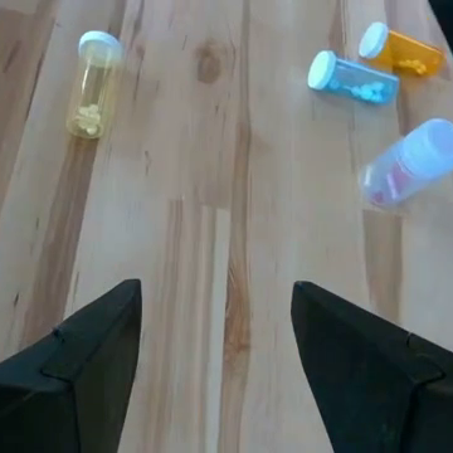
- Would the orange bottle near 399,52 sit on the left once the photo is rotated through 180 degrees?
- yes
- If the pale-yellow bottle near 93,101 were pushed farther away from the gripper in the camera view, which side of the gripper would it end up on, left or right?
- left
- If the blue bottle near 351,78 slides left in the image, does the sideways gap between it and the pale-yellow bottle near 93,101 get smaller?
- yes
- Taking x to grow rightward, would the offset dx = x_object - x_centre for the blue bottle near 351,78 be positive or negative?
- positive
